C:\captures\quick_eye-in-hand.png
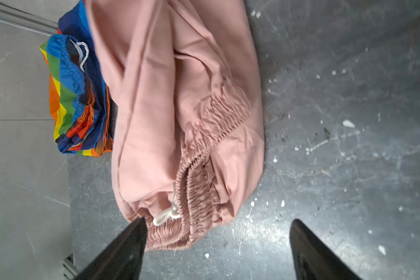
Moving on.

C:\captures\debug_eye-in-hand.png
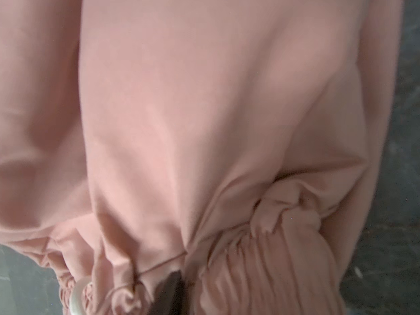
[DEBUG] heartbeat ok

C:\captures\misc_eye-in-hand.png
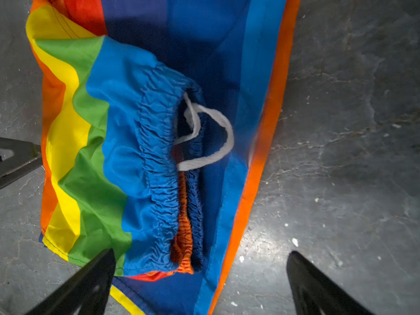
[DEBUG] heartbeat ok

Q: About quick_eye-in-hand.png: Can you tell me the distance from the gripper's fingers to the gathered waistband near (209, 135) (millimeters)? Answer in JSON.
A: {"estimate_mm": 90}
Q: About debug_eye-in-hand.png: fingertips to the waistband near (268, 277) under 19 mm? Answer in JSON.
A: {"estimate": false}
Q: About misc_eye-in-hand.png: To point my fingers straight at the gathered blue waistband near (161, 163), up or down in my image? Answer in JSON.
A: {"estimate": "up"}
